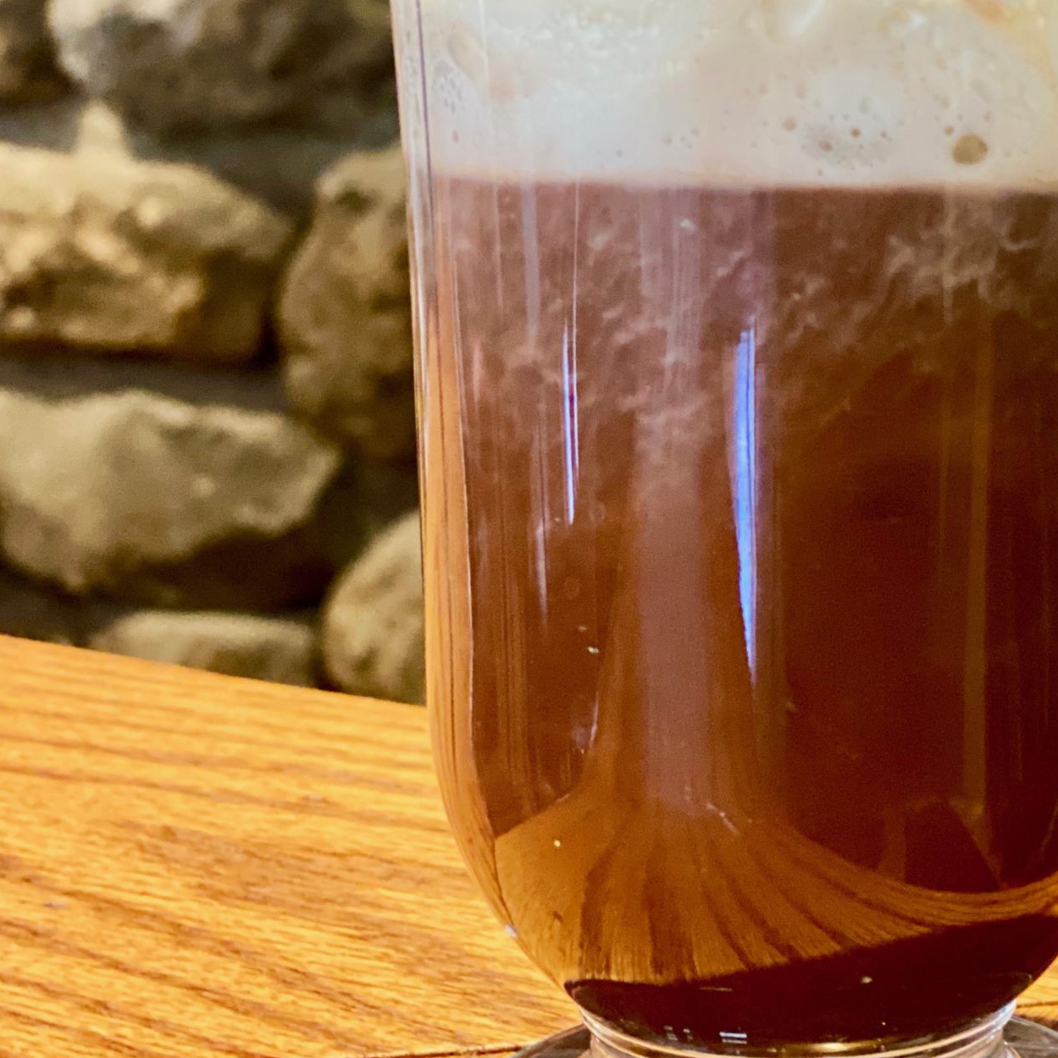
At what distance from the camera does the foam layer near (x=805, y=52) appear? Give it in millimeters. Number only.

305

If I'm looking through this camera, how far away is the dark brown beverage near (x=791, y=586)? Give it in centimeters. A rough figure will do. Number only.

31

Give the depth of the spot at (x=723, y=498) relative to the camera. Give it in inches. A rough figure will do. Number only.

12

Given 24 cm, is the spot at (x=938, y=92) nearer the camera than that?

no

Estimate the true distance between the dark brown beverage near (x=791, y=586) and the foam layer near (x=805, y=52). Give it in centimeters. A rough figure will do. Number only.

5

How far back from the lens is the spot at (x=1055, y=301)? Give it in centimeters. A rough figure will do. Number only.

32

